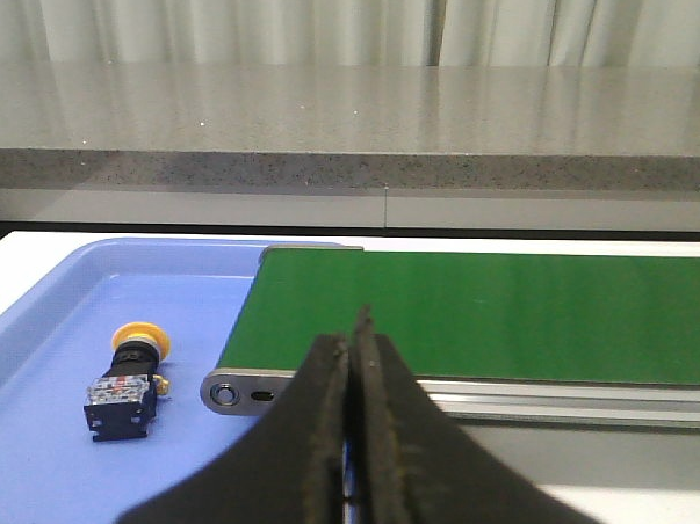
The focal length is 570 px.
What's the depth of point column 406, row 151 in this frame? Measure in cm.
approximately 58.3 centimetres
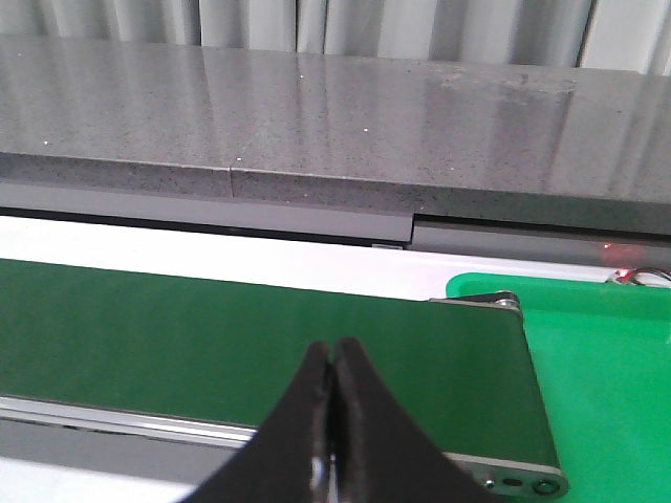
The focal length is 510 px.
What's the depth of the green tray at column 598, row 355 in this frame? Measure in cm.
approximately 49.0 centimetres
